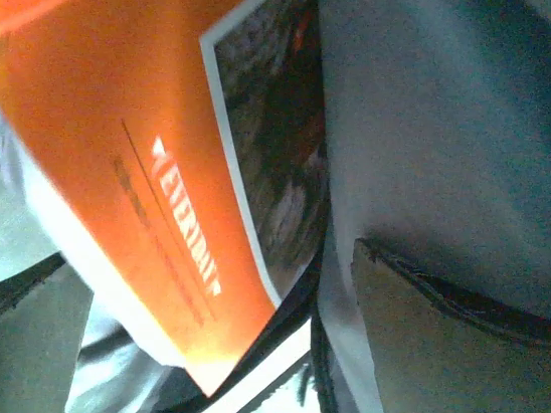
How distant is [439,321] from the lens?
92 millimetres

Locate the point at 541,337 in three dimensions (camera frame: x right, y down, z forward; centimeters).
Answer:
(4.0, 2.0, 7.1)

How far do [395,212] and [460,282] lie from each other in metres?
0.026

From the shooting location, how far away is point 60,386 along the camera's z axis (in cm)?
11.2

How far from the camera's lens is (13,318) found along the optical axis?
0.281 feet

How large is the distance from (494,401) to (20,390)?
9.2 cm

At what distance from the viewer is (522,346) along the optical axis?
68mm

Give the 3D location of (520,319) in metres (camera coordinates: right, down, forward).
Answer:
(0.045, 0.021, 0.085)

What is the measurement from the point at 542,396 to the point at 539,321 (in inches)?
0.96

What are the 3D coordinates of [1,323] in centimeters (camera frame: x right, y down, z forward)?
(-5.5, 2.3, 8.1)

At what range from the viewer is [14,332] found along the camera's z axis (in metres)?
0.086

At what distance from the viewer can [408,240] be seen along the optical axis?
133 millimetres

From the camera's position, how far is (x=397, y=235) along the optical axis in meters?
0.135

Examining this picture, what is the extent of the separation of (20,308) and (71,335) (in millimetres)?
33

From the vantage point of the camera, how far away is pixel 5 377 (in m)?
0.083

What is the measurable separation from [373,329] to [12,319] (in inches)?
3.81

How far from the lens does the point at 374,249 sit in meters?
0.134
